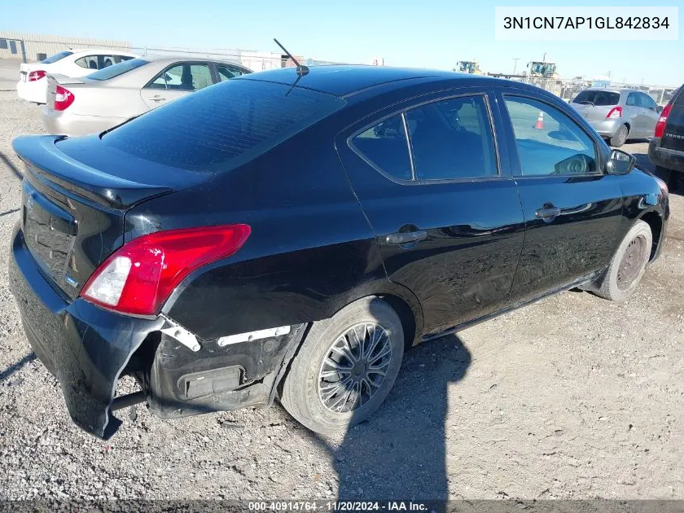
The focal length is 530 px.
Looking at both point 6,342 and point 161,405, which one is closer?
point 161,405

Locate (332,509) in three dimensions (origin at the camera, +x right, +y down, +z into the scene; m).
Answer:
(-0.04, 1.08, 2.28)

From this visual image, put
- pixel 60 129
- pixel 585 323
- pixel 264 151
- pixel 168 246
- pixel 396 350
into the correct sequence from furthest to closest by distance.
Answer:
pixel 60 129 → pixel 585 323 → pixel 396 350 → pixel 264 151 → pixel 168 246

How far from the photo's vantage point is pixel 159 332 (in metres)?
1.97

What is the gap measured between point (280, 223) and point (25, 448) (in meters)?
1.59

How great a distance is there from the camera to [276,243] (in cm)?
212

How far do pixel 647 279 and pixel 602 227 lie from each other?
181 centimetres

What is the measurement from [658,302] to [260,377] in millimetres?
3913

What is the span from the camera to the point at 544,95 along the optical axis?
3.45 metres

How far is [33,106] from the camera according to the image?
47.9 ft

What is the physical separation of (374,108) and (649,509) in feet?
7.31

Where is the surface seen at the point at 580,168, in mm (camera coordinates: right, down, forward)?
(1638, -605, 3663)

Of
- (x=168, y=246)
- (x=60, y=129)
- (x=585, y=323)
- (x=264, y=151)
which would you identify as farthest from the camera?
(x=60, y=129)

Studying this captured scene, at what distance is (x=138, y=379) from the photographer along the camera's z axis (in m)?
2.17

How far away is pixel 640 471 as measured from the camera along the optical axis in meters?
2.63

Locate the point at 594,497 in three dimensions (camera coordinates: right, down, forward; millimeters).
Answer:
(1163, 1107, 2461)

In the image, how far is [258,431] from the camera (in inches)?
106

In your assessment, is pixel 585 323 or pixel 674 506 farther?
pixel 585 323

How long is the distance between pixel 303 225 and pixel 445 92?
4.09ft

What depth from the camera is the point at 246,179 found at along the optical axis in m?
2.14

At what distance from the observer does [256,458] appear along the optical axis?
8.31 feet

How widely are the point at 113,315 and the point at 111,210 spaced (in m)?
0.38

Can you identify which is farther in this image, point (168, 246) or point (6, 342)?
point (6, 342)
